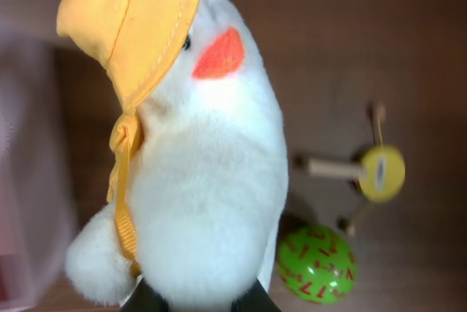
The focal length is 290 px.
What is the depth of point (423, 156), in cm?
28.4
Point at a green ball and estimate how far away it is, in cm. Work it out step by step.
Position in the image: (316, 258)
Opposite edges: (284, 282), (350, 249)
Size in pixels = √((350 − 284)² + (282 − 249)²) = 74 px
True size ≈ 5.9 cm
Depth = focal length × true size ÷ size in pixels = 290 × 5.9 ÷ 74 = 23.1 cm
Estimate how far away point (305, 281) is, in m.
0.22
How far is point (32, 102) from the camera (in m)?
0.23
